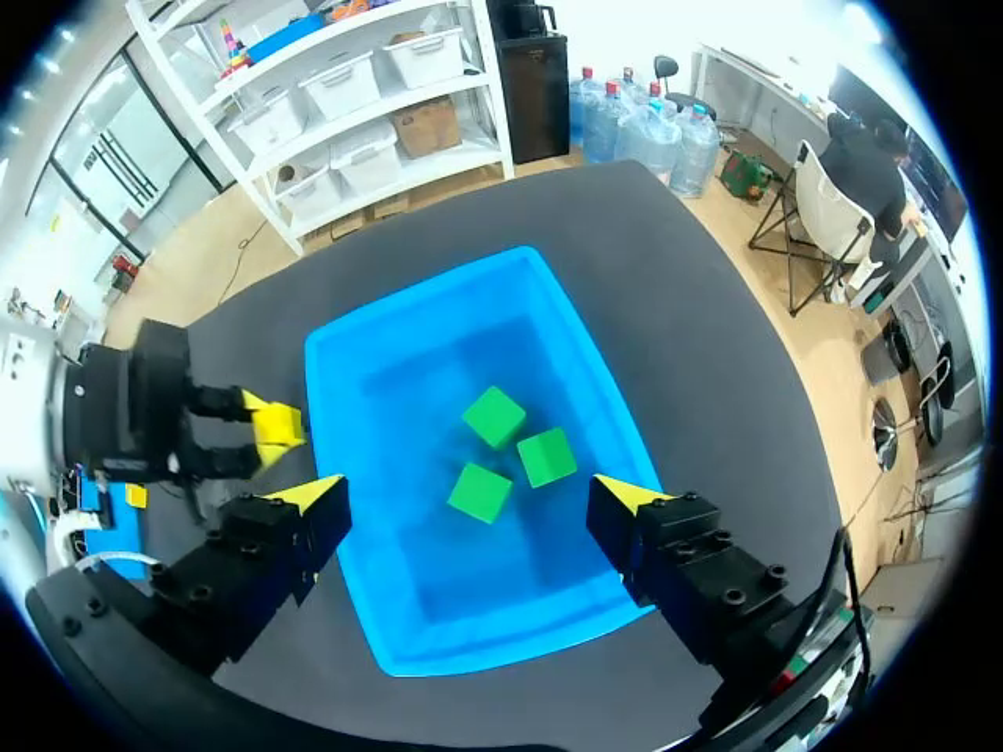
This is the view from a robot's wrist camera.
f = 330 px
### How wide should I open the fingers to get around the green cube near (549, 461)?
Approx. 2.9 cm.

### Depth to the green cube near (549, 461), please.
Approx. 18.7 cm.

